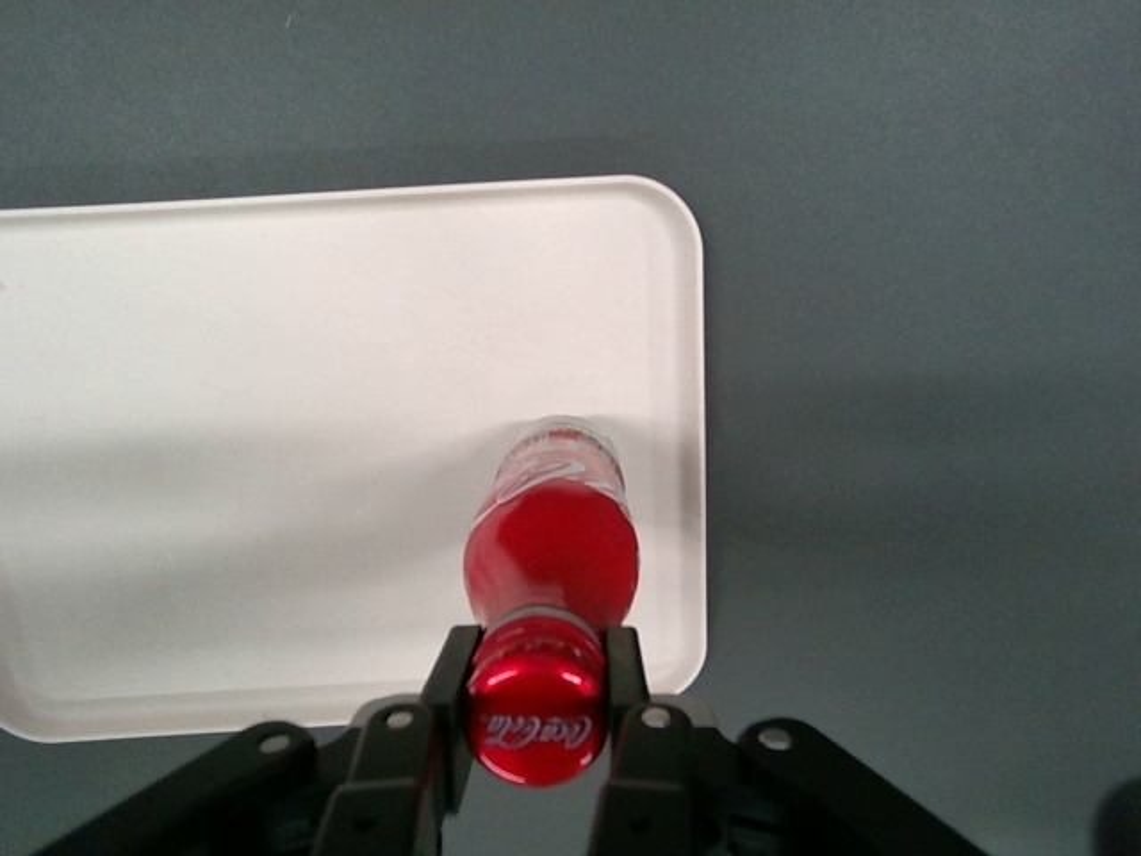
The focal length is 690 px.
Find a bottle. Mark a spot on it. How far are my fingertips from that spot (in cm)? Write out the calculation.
Where the fingertips would meet: pixel (535, 664), depth ~ 15.5 cm
Bottle: pixel (553, 543), depth ~ 18.0 cm
Ahead = object depth - fingertip depth = 18.0 - 15.5 = 2.5 cm
Right of the fingertips ~ 0.3 cm
Down from the fingertips ~ -2.3 cm
Straight-line distance = sqrt(ahead**2 + right**2 + down**2) = sqrt(2.5**2 + 0.3**2 + (-2.3)**2) = 3.4 cm
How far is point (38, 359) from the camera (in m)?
0.31
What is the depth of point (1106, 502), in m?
0.35
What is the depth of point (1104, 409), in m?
0.34
